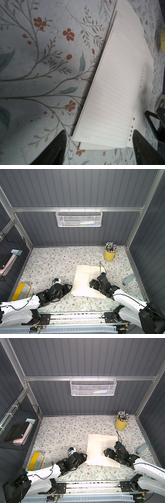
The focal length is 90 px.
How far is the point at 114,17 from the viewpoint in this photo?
7.48 inches

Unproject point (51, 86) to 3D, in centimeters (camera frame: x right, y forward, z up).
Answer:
(-3.7, 12.7, -0.5)

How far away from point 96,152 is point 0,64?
189 mm

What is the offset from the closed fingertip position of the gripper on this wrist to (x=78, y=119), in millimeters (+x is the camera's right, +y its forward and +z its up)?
(-23, 57, -5)

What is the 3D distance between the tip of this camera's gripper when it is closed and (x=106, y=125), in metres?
0.09

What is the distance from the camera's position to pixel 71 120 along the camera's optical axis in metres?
0.14

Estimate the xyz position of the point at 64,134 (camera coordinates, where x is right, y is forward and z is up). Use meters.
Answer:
(-0.016, 0.095, -0.047)

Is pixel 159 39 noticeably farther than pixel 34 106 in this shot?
Yes

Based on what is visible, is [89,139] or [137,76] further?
[137,76]

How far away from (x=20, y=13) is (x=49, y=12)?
0.03 meters

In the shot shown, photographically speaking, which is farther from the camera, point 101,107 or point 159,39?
point 159,39

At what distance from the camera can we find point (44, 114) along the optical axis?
12.3 cm

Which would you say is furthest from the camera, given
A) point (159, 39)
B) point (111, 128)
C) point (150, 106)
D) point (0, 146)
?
point (159, 39)

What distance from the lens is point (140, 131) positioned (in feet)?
0.92

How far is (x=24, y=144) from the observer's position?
113 millimetres

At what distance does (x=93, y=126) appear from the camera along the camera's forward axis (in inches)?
6.23

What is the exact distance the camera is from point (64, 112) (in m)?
0.14

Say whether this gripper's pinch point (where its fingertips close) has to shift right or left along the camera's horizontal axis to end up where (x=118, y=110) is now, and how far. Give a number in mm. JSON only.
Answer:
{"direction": "right", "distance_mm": 59}

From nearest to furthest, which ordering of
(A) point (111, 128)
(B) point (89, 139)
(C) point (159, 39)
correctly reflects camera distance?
(B) point (89, 139) < (A) point (111, 128) < (C) point (159, 39)

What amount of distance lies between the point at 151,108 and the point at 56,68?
17.49 inches

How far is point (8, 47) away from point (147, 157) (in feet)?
0.49

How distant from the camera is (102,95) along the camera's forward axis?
0.17m

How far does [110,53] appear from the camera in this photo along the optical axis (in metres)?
0.17

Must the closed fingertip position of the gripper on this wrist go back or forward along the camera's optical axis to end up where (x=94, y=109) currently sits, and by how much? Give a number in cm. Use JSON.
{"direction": "forward", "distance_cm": 6.4}

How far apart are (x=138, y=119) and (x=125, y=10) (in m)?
0.29

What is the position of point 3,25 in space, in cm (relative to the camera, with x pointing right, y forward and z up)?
(-7.1, 10.1, 4.9)

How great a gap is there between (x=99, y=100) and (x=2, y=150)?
0.12 metres
